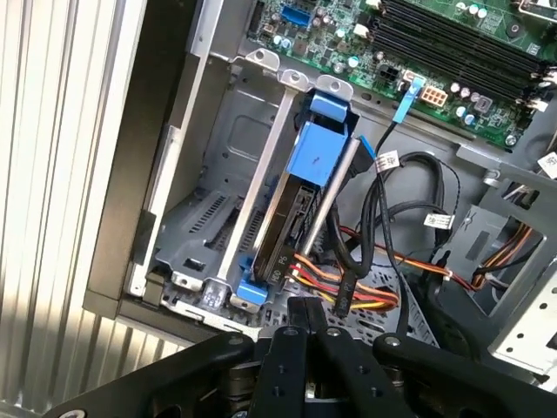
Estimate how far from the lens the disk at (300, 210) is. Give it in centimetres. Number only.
18.1

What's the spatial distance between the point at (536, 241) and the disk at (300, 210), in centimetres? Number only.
24.4

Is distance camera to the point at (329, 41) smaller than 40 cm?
Yes

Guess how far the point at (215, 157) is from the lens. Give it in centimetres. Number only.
33.2

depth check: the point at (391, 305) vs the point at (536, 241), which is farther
point at (536, 241)

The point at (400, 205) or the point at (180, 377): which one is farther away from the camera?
point at (400, 205)

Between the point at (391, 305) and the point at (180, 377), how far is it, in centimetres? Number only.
15.0

